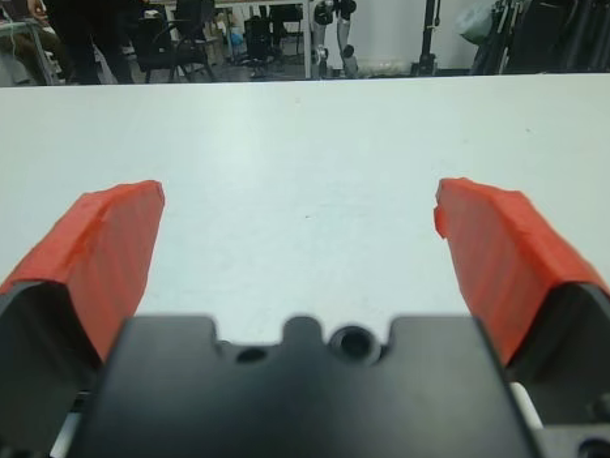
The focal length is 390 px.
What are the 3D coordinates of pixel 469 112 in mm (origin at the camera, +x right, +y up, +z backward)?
(196, 139, -467)

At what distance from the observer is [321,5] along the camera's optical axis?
258.8 cm

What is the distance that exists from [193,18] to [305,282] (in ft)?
9.10

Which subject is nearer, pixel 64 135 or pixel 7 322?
pixel 7 322

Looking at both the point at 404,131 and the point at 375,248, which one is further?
the point at 404,131

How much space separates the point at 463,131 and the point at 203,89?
433mm

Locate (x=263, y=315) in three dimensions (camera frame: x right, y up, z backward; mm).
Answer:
(-21, -44, -197)

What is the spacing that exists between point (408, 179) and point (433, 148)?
0.245 ft

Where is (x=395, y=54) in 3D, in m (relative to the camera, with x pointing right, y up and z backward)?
(0.686, 1.334, -2.973)

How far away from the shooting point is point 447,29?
2.77 metres

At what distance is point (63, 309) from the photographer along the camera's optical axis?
7.3 cm

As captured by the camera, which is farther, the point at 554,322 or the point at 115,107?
the point at 115,107

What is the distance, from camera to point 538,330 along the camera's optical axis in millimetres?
79

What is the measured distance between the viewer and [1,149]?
0.44 m

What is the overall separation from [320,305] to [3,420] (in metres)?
0.15

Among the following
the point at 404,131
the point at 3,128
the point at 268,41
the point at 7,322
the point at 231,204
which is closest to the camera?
the point at 7,322

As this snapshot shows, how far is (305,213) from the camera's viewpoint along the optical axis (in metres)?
0.28

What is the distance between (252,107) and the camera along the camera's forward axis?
541 mm

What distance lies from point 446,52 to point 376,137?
2878mm

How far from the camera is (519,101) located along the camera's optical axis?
494 mm

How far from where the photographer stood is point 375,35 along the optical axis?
9.633ft

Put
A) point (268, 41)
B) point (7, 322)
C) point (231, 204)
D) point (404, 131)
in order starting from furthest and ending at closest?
point (268, 41) → point (404, 131) → point (231, 204) → point (7, 322)

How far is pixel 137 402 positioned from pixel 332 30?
3.20 m
